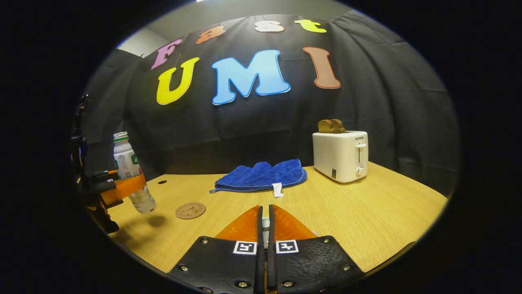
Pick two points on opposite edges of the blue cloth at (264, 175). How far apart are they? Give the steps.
Real size: about 30.7 cm
Edges: (216, 181), (305, 171)
Size in the image = sqrt((305 - 216)^2 + (181 - 171)^2) = 90 px
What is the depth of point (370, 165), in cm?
40.9
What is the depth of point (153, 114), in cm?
64.9
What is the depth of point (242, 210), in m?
0.271
